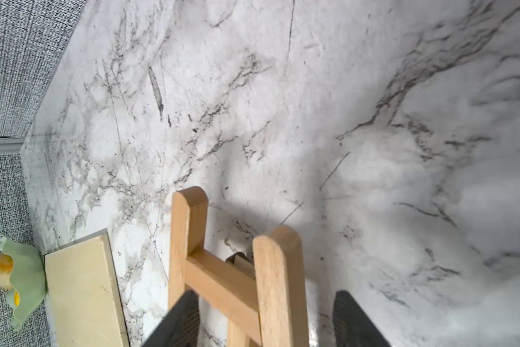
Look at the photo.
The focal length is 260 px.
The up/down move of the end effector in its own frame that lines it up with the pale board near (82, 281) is 252 millimeters down.
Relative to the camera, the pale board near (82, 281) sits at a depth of 408 millimeters.
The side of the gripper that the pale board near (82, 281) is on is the left.
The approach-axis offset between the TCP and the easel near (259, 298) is 17 millimeters.
